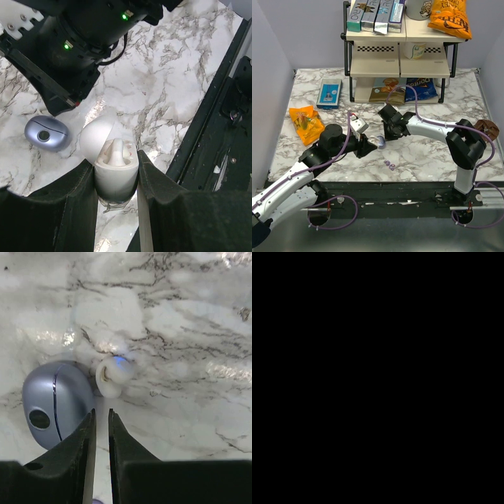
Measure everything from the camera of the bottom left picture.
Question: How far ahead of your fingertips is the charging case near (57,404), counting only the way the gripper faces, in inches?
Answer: ~0.3 inches

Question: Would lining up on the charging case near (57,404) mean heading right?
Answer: no

